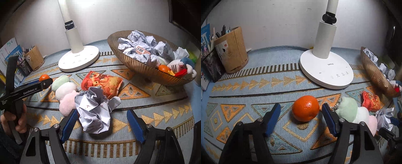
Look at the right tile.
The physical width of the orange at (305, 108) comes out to 4 centimeters.
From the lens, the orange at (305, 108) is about 9 centimeters away.
